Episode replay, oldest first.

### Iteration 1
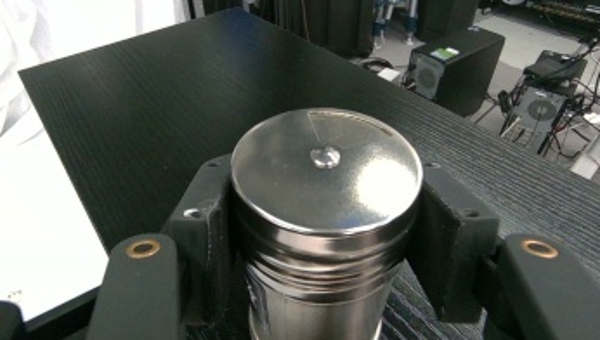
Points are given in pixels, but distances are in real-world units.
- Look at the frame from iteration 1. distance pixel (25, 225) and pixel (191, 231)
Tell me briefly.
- It's about 1.6 ft.
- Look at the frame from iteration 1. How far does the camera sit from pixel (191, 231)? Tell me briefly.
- I'd estimate 0.2 ft.

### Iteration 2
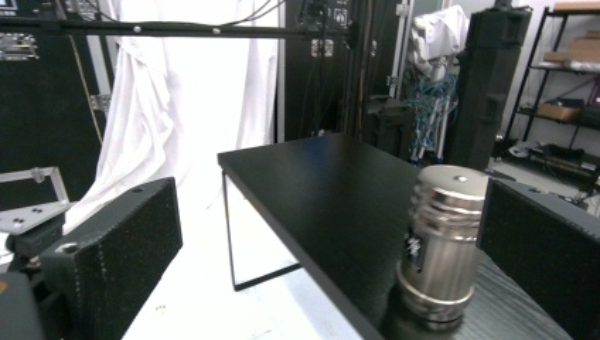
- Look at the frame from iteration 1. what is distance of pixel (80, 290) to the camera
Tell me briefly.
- About 1.2 ft from the camera.
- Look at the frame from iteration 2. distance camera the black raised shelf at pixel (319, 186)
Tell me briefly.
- It's roughly 1.0 ft from the lens.
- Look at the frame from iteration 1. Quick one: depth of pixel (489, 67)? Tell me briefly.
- 5.4 ft or so.
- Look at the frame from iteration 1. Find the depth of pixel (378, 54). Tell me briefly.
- It's about 7.4 ft away.
